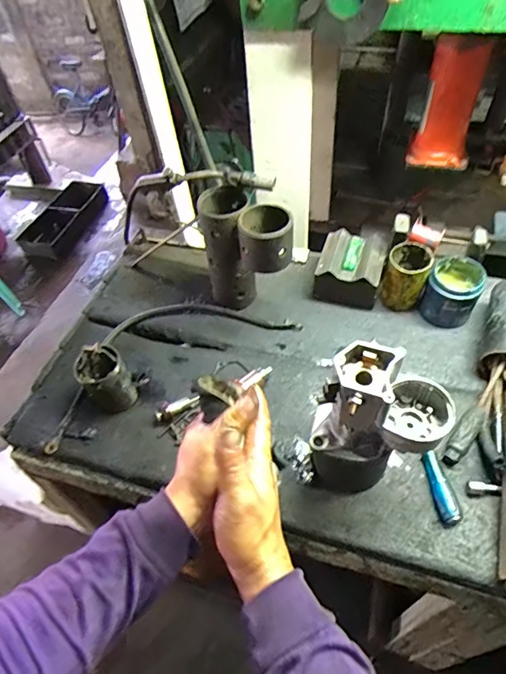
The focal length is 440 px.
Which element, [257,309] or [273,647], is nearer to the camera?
[273,647]

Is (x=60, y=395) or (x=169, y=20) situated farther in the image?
(x=169, y=20)

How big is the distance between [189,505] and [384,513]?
0.36 metres

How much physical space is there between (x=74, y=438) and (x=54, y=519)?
2.074 feet

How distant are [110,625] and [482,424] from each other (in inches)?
22.77

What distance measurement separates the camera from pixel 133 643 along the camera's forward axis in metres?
1.21

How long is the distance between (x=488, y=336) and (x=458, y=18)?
0.51 metres

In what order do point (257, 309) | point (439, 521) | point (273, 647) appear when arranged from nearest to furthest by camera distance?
point (273, 647), point (439, 521), point (257, 309)

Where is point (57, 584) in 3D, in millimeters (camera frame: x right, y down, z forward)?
(-167, 211, 376)

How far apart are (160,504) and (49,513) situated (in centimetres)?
101.1

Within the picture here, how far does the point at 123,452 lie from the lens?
755 millimetres

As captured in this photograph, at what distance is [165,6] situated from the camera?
79.47 inches

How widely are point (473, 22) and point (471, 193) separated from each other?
2115 mm

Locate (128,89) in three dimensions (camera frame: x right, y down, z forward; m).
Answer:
(-0.629, -1.248, 2.219)

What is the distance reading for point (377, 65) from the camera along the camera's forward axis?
2442 mm

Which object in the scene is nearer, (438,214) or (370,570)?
(370,570)

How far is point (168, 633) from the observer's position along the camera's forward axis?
3.996 feet

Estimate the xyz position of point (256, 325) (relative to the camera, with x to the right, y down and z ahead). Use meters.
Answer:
(0.007, -0.023, 0.870)

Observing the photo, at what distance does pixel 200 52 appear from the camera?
2480 mm

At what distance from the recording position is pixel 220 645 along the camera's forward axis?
1.21 metres

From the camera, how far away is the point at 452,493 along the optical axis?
630mm

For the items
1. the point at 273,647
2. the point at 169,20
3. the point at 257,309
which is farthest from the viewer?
the point at 169,20

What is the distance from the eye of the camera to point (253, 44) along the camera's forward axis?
80.6cm
